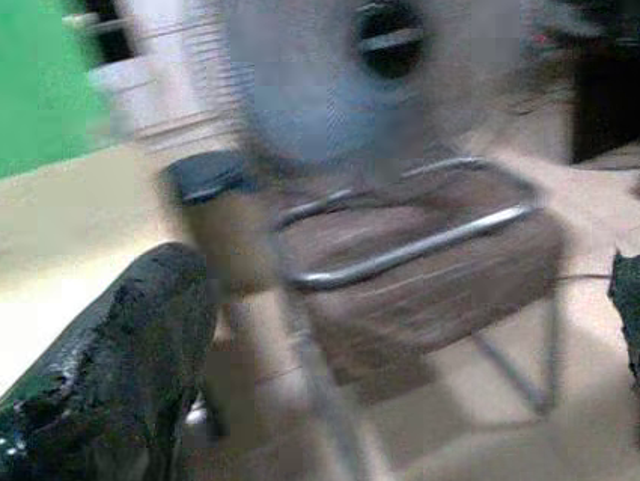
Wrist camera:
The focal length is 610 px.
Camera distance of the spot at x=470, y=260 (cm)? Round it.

80 centimeters.

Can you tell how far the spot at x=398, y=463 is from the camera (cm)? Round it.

98 centimeters.

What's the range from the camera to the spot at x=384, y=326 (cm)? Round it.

79 centimeters.

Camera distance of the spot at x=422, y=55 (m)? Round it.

0.70 meters.

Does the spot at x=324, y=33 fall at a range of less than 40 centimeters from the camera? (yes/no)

No.

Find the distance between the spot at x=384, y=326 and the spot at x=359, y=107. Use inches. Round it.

11 inches.

